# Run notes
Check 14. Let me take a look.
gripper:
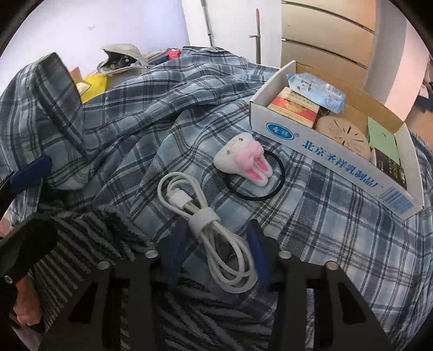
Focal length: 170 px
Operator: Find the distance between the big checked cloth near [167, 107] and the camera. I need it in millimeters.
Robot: 188
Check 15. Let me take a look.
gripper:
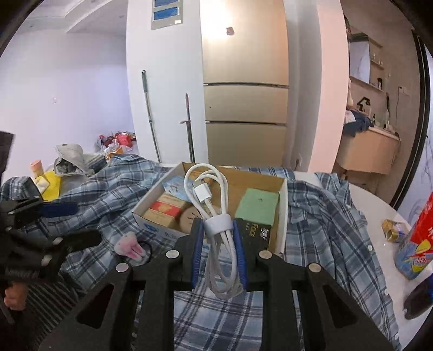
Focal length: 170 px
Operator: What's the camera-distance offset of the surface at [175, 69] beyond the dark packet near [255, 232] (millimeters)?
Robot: 1042
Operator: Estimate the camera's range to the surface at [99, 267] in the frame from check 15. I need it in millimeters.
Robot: 190
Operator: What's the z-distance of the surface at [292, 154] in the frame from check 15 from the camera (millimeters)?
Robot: 1532
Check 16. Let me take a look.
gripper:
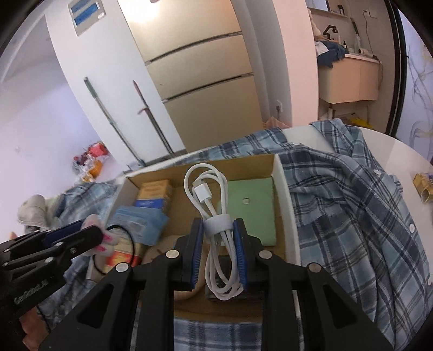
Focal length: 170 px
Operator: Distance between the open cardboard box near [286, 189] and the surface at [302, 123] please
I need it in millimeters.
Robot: 1175
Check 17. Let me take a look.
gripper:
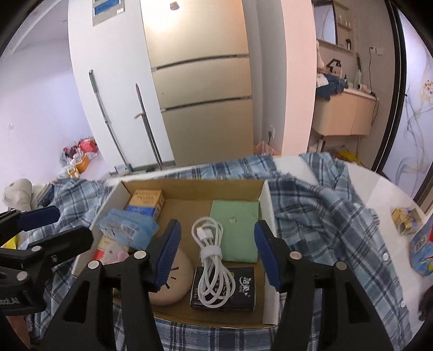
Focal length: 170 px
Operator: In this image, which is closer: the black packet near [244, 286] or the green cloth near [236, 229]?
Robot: black packet
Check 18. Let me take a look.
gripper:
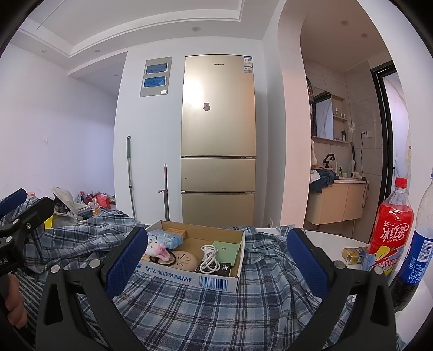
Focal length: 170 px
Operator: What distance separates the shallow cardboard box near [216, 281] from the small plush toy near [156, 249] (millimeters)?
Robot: 134
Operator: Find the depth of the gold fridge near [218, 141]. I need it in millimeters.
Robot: 1121
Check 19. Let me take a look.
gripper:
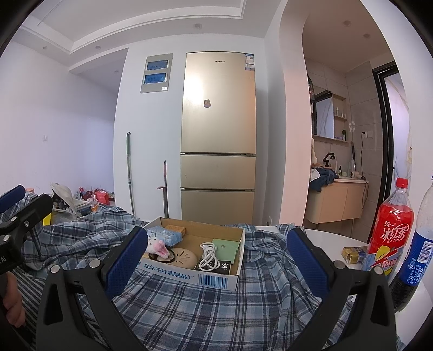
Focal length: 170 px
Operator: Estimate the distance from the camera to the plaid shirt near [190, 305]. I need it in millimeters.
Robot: 204
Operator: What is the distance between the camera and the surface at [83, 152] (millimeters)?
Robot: 2354
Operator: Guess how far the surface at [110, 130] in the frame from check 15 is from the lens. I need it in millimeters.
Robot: 2643
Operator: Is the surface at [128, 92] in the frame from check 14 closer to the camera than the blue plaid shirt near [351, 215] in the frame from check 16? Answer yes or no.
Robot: No.
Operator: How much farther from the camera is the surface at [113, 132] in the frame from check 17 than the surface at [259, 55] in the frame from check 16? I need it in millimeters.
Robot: 309
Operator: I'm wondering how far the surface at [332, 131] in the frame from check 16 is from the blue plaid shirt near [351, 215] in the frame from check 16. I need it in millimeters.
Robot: 177
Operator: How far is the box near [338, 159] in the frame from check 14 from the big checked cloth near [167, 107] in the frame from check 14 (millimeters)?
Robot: 201
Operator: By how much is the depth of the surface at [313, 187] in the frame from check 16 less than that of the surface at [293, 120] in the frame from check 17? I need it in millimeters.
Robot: 837
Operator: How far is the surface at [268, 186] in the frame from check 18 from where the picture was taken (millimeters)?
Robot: 1628
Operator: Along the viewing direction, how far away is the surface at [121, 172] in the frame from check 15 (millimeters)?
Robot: 408
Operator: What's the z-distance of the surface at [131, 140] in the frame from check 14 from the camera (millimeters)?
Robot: 178
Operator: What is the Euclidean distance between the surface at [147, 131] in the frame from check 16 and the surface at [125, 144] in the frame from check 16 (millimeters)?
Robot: 298
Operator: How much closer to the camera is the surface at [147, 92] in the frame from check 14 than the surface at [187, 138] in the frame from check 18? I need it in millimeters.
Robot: 906
